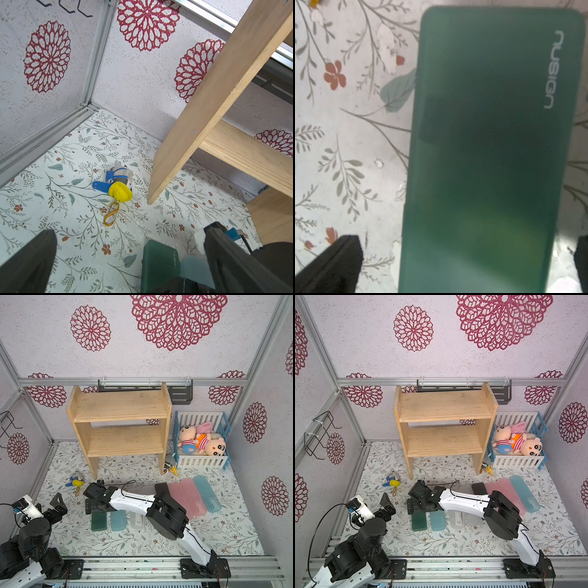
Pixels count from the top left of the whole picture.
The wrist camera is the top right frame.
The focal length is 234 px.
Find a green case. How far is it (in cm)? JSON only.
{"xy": [483, 146], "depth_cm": 10.6}
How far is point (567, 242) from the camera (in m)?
0.12
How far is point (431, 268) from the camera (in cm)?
12.0
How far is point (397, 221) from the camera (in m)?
0.15
